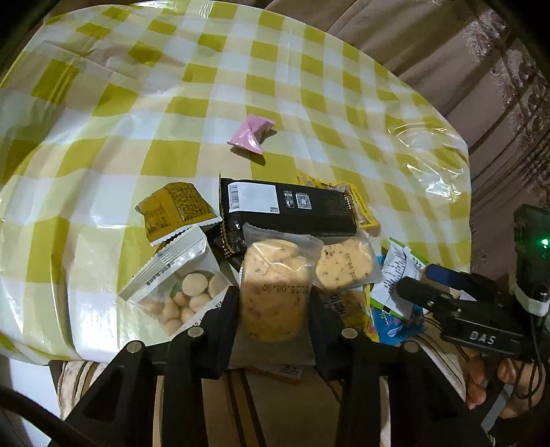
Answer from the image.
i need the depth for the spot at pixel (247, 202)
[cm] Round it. around 15 centimetres
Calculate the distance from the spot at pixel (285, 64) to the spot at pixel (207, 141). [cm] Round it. around 30 centimetres
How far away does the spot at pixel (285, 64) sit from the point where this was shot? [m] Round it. around 0.33 metres
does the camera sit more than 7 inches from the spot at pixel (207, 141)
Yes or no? yes
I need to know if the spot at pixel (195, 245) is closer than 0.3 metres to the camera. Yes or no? yes
